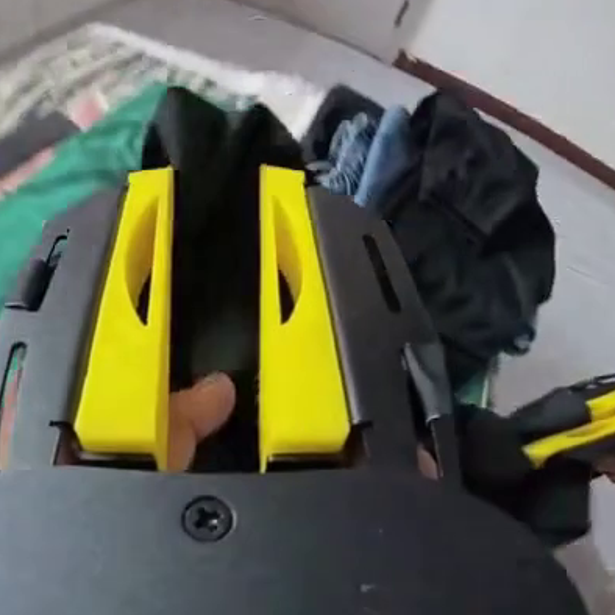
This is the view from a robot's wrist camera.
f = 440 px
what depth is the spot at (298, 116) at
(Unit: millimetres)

751 mm.

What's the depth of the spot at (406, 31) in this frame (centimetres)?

204.6 cm.

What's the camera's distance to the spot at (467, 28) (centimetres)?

194.9 cm.

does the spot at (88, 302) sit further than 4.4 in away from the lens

No.

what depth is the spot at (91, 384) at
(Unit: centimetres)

7.0 cm.

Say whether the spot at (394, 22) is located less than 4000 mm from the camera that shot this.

Yes.

